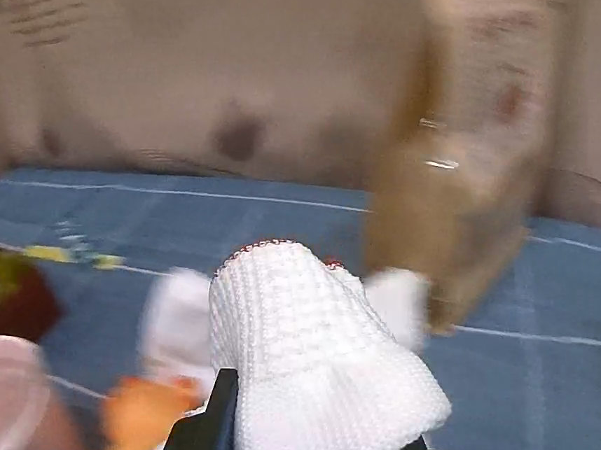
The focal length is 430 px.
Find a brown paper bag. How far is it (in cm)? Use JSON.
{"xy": [459, 216], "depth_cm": 22.6}
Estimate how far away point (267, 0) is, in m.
0.339
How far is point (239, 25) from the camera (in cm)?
36.3
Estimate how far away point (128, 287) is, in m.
0.349
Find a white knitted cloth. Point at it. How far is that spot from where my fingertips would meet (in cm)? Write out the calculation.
Where the fingertips would meet: at (298, 389), depth ~ 12.9 cm
White knitted cloth: at (319, 377), depth ~ 10.0 cm
Forward = object depth - fingertip depth = 10.0 - 12.9 = -2.9 cm
Right of the fingertips ~ 0.5 cm
Down from the fingertips ~ -1.1 cm
Total distance = sqrt(forward**2 + right**2 + down**2) = sqrt((-2.9)**2 + 0.5**2 + (-1.1)**2) = 3.1 cm
